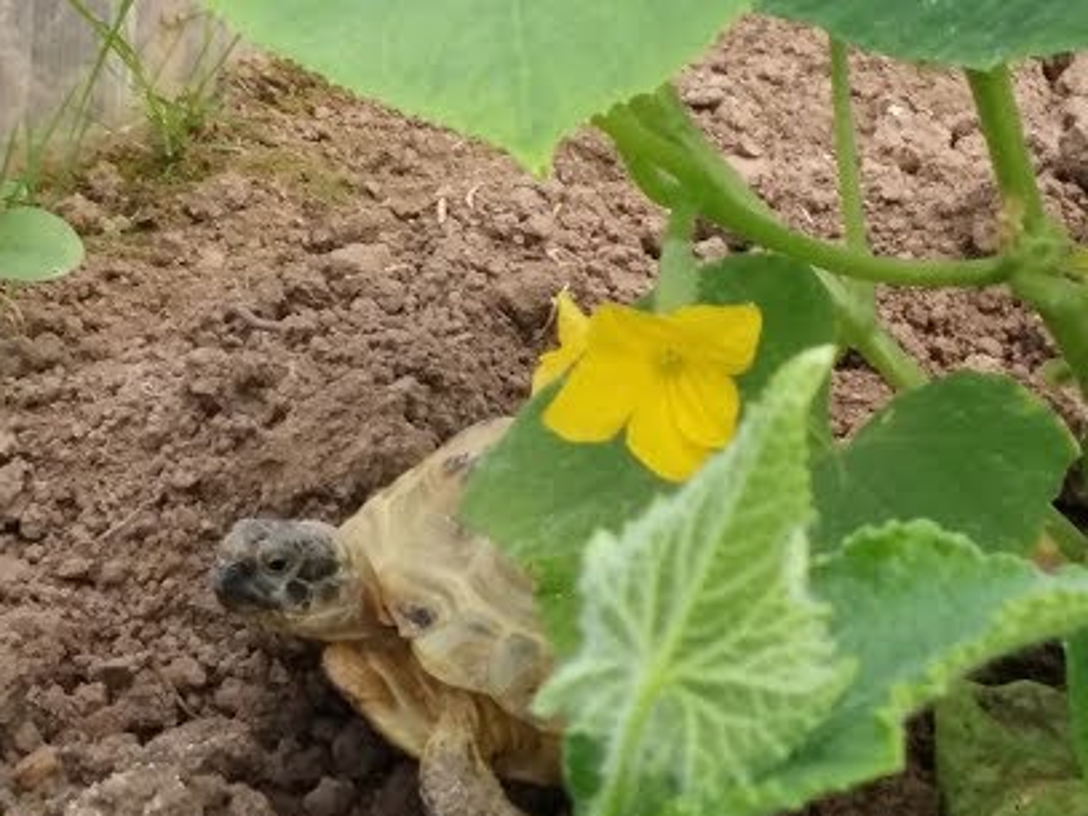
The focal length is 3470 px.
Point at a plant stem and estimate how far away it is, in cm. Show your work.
Pixel: (773, 226)
Endpoints: (597, 124), (1003, 279)
Span in the image = sqrt((1003 - 597)^2 + (279 - 124)^2) = 435 px
Actual span: about 11.3 cm
Distance = focal length * actual span / span in the image = 3470 * 11.3 / 435 = 90.1 cm
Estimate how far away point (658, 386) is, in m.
0.87
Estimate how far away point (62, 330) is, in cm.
114.7
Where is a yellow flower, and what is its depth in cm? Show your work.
Pixel: (650, 381)
Endpoints: (535, 383), (747, 367)
Span in the image = sqrt((747 - 535)^2 + (383 - 367)^2) = 213 px
Actual span: about 5.3 cm
Distance = focal length * actual span / span in the image = 3470 * 5.3 / 213 = 86.3 cm
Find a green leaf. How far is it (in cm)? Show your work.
Pixel: (712, 614)
Endpoints: (653, 763), (813, 351)
Span in the image = sqrt((813 - 653)^2 + (763 - 351)^2) = 442 px
Actual span: about 7.4 cm
Distance = focal length * actual span / span in the image = 3470 * 7.4 / 442 = 58.1 cm
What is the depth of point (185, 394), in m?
1.09
